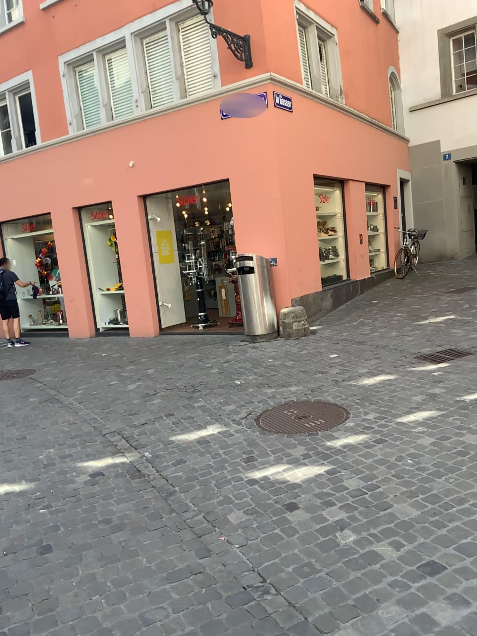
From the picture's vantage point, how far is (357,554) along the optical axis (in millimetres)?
2314

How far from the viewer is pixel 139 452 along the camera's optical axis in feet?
12.8

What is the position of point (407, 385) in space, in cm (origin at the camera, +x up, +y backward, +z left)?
(-60, -457, -145)

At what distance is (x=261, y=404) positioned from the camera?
4711 millimetres

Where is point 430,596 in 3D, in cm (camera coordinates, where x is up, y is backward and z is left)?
(-106, -200, -72)

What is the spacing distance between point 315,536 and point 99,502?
1.34m

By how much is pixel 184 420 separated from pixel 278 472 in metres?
1.46

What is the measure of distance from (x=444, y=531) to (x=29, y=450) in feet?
10.3

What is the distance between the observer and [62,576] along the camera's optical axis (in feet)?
7.80

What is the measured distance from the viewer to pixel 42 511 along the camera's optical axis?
3049 mm

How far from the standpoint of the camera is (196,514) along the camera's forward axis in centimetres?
286

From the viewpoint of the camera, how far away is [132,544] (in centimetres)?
261

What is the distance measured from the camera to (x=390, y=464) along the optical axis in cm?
312

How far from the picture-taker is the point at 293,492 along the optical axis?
9.79 ft

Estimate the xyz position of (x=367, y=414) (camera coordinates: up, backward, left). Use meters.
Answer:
(-0.75, -4.03, -0.98)

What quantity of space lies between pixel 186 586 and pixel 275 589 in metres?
0.38
